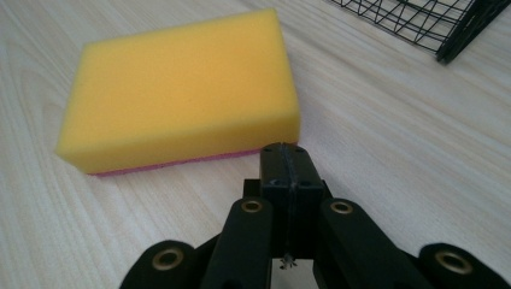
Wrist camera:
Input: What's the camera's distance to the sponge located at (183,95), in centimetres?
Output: 11.7 cm
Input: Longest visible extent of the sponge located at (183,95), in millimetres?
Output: 107 mm
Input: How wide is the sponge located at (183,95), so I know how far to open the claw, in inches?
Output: 2.8 in
